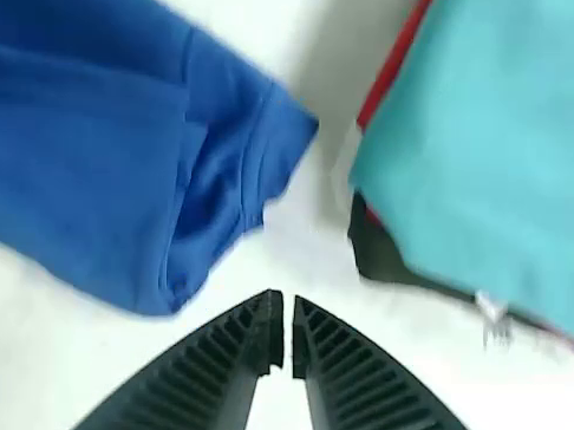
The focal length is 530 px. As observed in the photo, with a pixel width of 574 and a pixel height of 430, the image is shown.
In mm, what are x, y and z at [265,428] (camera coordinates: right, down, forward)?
(-10, 97, 241)

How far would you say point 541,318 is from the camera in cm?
19.1

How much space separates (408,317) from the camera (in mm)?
246

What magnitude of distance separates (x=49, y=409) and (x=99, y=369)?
26 mm

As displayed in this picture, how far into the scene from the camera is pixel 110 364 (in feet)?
0.757

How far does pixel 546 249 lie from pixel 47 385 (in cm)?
20.6

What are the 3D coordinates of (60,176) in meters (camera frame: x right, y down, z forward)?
(-0.092, -0.015, 0.223)

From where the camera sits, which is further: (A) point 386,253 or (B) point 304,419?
(B) point 304,419

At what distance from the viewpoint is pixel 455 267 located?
0.608 feet

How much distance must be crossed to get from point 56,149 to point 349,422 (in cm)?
18.1

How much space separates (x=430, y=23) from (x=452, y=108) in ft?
0.104

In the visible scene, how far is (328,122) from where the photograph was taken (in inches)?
9.27

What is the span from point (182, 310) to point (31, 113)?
3.95 inches

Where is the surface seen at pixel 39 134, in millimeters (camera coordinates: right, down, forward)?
(-99, -32, 221)

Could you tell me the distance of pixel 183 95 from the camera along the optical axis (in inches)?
8.90

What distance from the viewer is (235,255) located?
0.234m

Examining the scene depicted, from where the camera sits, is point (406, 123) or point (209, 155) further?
point (209, 155)

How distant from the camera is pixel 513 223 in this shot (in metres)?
0.183

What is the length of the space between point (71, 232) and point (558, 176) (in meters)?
0.188

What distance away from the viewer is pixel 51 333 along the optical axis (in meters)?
0.227
